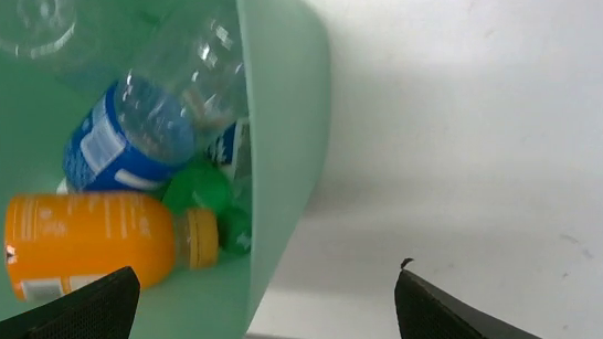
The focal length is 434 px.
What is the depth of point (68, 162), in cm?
27.6
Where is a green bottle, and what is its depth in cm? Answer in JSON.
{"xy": [208, 195], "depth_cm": 32.0}
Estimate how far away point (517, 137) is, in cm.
36.1
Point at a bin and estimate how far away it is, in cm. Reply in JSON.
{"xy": [290, 124], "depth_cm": 21.2}
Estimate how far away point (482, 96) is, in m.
0.356
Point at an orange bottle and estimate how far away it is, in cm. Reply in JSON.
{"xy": [86, 240], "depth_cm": 24.3}
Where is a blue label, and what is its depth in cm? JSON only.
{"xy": [102, 148], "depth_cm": 25.6}
